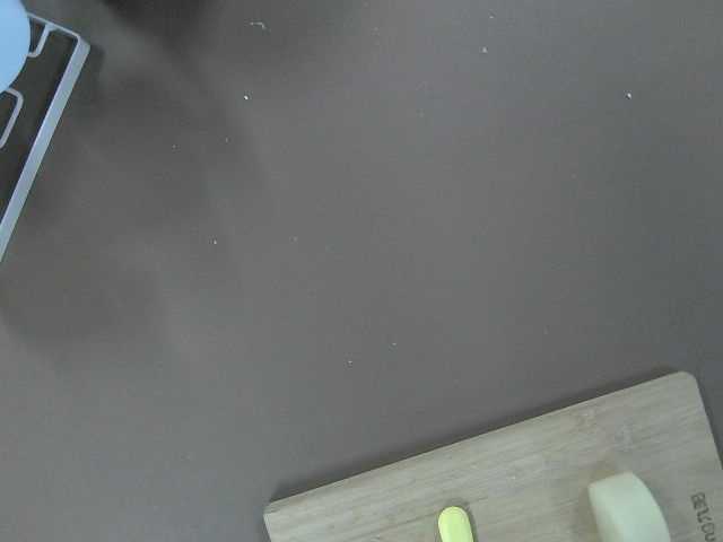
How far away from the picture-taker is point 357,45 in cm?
39.3

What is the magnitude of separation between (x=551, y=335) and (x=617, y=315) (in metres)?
0.052

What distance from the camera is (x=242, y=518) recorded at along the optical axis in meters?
0.395

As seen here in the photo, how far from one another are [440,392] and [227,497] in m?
0.178

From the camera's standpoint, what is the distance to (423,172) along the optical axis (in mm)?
394

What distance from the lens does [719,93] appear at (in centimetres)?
39.5

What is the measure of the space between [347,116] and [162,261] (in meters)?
0.176

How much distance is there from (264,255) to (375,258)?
0.272 ft

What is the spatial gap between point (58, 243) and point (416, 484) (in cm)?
32.0

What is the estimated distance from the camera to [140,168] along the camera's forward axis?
1.288ft

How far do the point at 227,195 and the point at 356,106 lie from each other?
117 mm

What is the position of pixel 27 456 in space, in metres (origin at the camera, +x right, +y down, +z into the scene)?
(-0.252, 0.138, 0.394)

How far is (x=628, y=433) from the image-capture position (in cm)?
38.0

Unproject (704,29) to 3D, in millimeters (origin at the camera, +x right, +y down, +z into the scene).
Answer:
(259, -185, 394)

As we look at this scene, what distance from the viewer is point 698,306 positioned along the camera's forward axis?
0.396m

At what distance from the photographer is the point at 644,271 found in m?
0.396

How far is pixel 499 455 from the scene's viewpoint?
38.0cm

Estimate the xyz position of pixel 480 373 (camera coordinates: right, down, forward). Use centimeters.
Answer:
(8.9, 7.5, 39.5)
